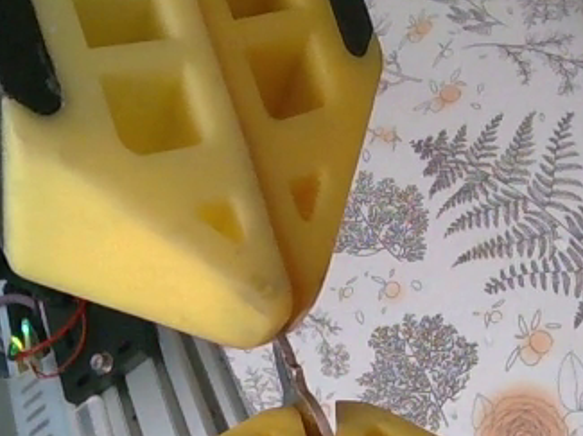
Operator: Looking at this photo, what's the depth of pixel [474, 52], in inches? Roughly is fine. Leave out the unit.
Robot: 16
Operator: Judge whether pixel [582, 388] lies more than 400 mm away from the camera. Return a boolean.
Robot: false
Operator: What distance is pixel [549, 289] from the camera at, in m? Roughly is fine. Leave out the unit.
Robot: 0.33
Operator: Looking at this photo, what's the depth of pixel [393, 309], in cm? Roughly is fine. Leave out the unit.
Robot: 37
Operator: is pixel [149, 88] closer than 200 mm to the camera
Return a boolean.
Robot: true
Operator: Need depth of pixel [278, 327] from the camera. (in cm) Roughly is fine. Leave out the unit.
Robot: 9
